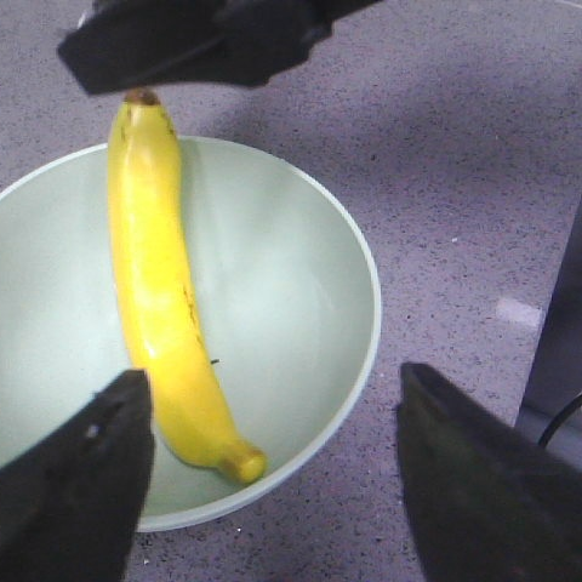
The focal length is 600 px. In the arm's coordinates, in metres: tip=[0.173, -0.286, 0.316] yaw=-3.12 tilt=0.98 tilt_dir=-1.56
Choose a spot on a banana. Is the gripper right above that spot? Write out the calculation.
Banana: at (155, 294)
Where the gripper would land: below the picture
Gap right in the picture ≈ -0.049 m
Gap up in the picture ≈ 0.115 m
Picture right, in the arm's axes = (cos(yaw), sin(yaw)) = (cos(-3.12), sin(-3.12)) = (-1.000, -0.022)
Picture up, in the arm's axes = (-sin(yaw), cos(yaw)) = (0.022, -1.000)
Move = gap right × picture right + gap up × picture up = -0.049 × (-1.000, -0.022) + 0.115 × (0.022, -1.000) = (0.052, -0.114) m
Goal = tip + move = (0.173, -0.286) + (0.052, -0.114) = (0.225, -0.400) m
Distance to move = √(0.052² + (-0.114)²) = 0.125 m
Lined up (within 0.02 m)? 0.125 ≥ 0.02, so no
